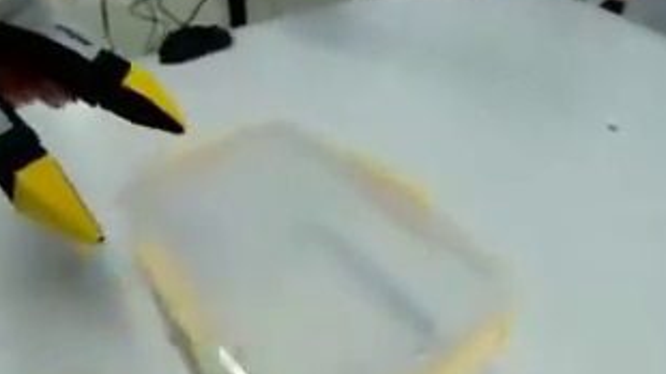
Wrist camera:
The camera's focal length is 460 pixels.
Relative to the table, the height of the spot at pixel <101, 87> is 10 cm.
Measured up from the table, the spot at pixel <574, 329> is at 0 cm.
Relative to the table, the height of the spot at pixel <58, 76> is 12 cm.
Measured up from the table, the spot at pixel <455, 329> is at 0 cm.
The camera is 19 cm above the table.
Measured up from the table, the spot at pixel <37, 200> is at 9 cm.
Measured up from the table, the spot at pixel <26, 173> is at 10 cm.
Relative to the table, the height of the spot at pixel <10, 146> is 11 cm.
